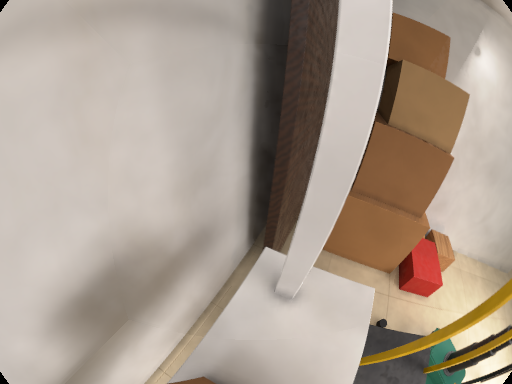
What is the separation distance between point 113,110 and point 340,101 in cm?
39.3

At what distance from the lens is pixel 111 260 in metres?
0.367

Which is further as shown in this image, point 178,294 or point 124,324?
point 178,294

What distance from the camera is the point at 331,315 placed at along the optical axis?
36.0 centimetres

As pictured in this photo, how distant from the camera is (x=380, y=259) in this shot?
124.7 centimetres

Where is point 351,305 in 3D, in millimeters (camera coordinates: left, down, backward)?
(-243, 289, -377)

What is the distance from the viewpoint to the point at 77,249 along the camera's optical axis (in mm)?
269

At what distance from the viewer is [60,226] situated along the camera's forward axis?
226 millimetres

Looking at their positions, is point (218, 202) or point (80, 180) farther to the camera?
point (218, 202)

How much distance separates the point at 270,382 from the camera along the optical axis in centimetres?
23.7

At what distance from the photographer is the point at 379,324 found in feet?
2.928

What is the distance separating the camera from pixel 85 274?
0.292 metres

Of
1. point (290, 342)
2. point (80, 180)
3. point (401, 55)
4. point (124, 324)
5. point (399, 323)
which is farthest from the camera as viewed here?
point (399, 323)

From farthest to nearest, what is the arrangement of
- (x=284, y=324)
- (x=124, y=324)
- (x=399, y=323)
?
(x=399, y=323) → (x=124, y=324) → (x=284, y=324)

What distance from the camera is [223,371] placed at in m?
0.253

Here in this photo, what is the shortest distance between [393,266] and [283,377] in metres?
1.490

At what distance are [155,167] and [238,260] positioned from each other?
106.4 cm

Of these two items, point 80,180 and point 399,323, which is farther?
point 399,323

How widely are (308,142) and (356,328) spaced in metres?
0.888

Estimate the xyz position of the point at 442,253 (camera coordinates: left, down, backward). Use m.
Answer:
(-1.830, 0.603, -1.127)

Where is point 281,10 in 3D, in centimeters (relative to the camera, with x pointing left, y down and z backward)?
(-12.8, -90.9, -62.6)

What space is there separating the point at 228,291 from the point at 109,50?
4.479 ft

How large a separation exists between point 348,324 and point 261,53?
38.93 inches
